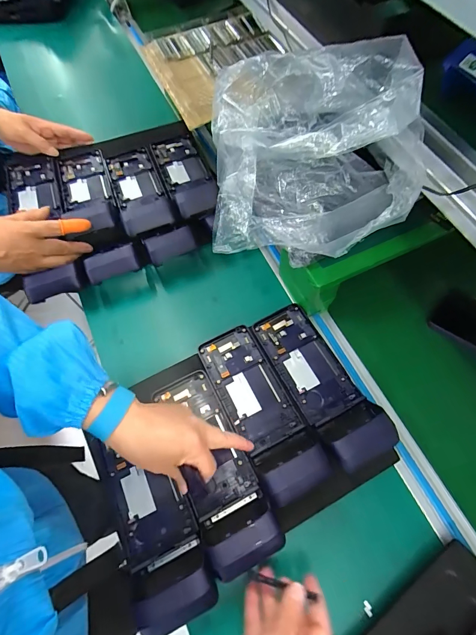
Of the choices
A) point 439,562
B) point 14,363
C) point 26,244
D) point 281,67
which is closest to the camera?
point 14,363

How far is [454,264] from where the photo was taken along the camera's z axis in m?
0.491

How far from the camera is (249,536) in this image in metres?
0.343

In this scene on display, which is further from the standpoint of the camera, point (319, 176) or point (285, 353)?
point (285, 353)

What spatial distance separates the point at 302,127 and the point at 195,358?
0.312 meters

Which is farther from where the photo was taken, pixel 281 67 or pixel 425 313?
pixel 425 313

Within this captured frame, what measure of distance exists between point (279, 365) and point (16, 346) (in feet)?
1.012

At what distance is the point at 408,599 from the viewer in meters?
0.356

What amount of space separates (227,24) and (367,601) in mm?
981

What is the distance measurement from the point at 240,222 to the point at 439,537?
43.1cm

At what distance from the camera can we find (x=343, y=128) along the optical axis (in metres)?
0.312

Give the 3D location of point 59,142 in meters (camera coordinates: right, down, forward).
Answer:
(-0.332, -0.325, 0.623)

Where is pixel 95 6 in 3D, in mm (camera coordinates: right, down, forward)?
(-363, -794, 858)

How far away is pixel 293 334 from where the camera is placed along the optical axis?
1.598 feet

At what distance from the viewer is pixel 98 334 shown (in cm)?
52.7

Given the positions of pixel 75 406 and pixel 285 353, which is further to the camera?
pixel 285 353

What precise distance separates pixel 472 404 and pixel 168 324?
46.9 centimetres

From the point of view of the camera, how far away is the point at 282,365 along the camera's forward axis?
1.532 ft

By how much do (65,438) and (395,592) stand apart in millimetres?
484

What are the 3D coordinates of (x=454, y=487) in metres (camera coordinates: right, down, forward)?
(0.317, 0.249, 0.494)

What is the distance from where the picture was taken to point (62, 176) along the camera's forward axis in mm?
595

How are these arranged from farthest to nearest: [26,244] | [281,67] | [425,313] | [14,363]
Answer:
[425,313] → [26,244] → [281,67] → [14,363]

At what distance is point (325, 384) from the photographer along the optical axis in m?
0.453
